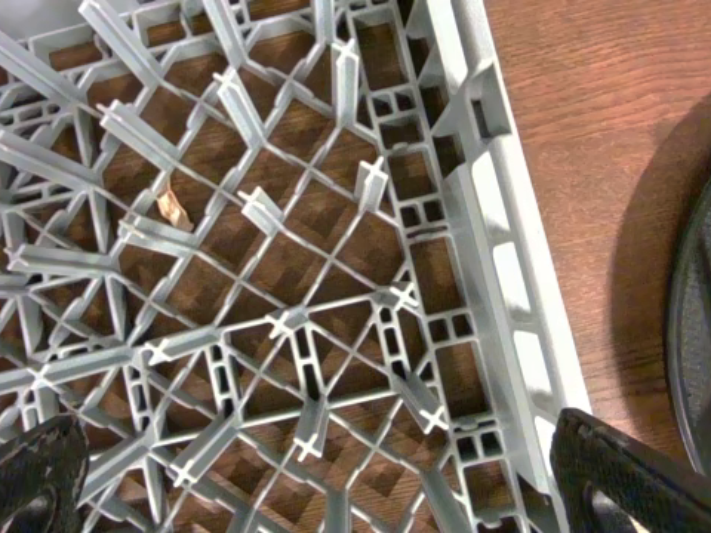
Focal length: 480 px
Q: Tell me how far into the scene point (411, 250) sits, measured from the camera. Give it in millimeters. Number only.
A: 287
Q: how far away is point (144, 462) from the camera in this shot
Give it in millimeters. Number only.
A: 267
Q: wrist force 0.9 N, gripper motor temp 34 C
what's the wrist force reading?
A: The wrist force reads 0.9 N.
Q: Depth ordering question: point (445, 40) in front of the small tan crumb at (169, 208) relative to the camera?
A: yes
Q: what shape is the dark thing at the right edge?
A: It has a curved, rounded rim, only partly in view.
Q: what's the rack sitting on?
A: a brown wood-grain surface
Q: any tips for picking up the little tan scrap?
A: pinch it gently from above, avoiding the prongs
